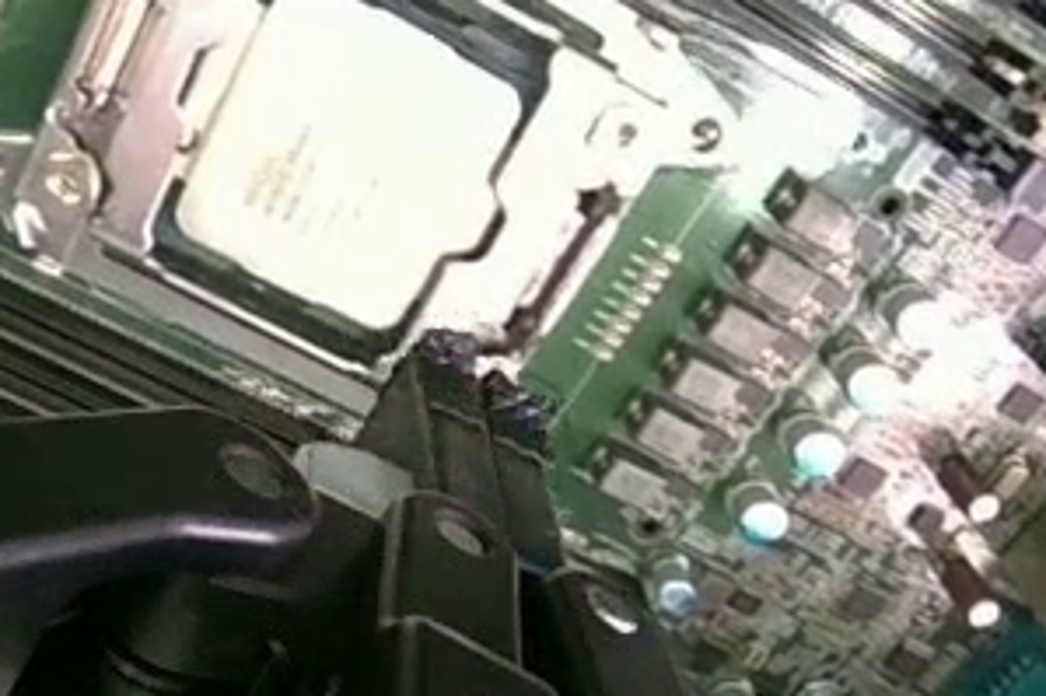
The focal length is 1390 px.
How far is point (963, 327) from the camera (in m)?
0.224
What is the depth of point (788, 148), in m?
0.210
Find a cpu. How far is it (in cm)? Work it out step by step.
Location: (344, 134)
Opposite edges: (278, 289), (426, 32)
Size in pixels = √((426 - 278)² + (289 - 32)²) = 297 px
Actual size ≈ 4.4 cm
Depth = focal length × actual size / size in pixels = 1390 × 4.4 / 297 = 20.6 cm
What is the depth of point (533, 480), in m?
0.144
